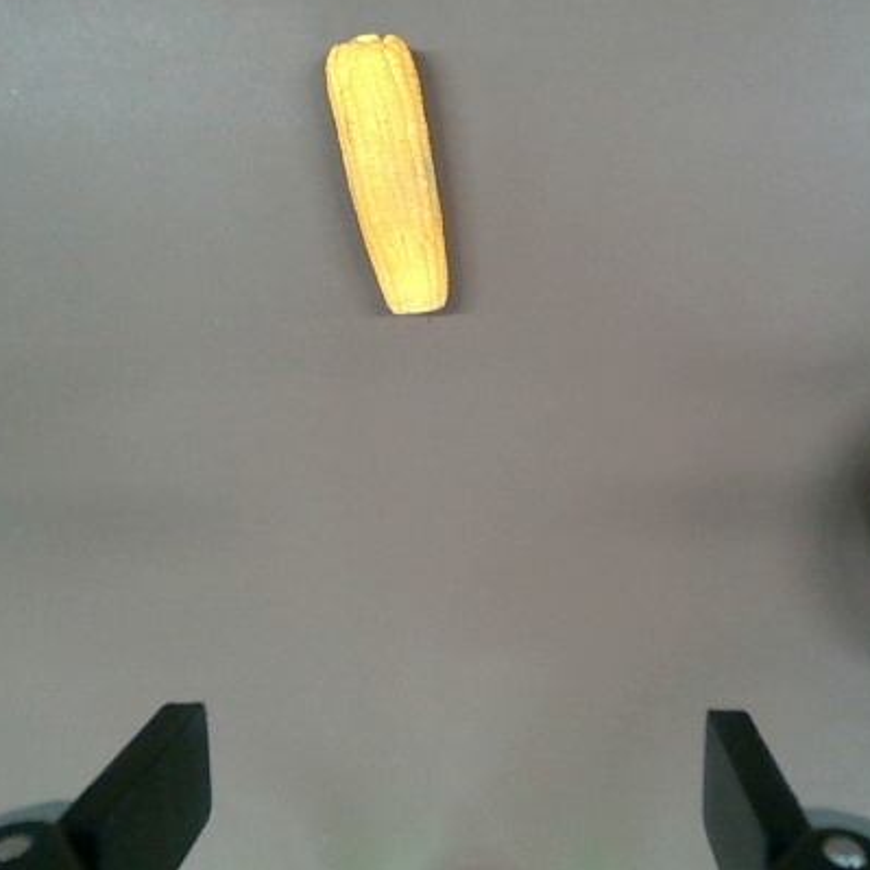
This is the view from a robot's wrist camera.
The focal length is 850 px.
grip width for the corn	0.05 m
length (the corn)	0.15 m
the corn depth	0.45 m
